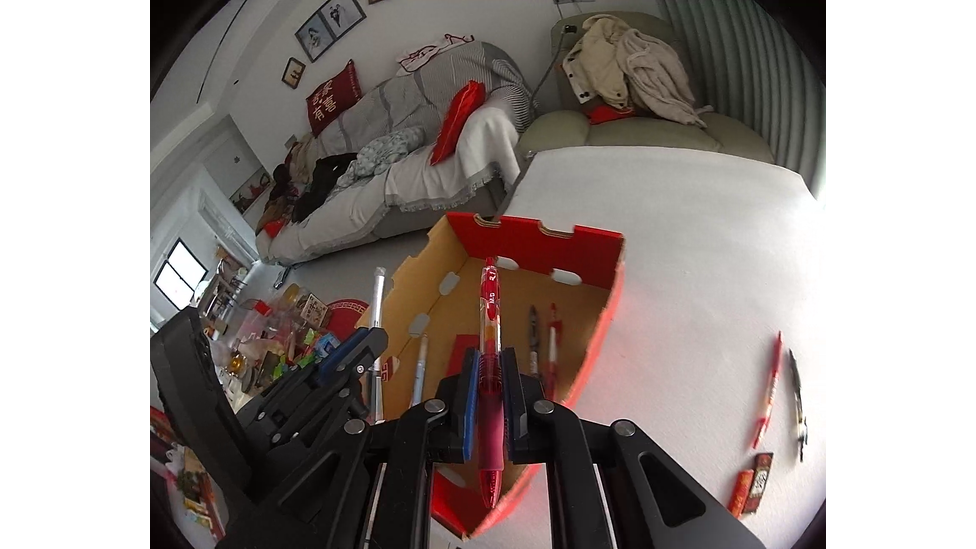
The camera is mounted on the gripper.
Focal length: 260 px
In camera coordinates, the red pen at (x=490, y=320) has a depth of 13 cm.
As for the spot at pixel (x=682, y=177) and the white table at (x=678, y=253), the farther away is the spot at pixel (x=682, y=177).
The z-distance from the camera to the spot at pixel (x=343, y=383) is 13 cm.
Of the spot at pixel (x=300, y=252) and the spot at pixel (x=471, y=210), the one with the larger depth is the spot at pixel (x=300, y=252).
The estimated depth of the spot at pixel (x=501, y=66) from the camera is 107 cm.
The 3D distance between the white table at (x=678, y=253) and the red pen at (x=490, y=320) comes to 30 cm.
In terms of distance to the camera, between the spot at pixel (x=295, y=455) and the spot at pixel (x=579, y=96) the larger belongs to the spot at pixel (x=579, y=96).
